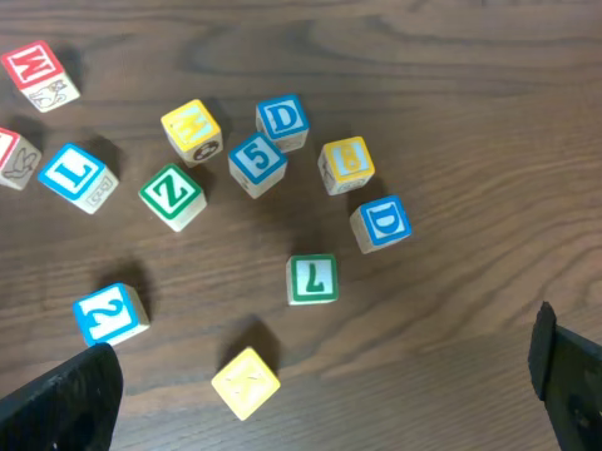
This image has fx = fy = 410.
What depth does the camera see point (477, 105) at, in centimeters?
36 centimeters
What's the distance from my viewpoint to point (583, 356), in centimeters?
8 centimeters
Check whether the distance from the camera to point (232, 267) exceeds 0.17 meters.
Yes
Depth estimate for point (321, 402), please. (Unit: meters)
0.28 meters
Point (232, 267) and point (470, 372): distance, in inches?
8 inches
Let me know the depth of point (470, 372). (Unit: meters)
0.29 meters
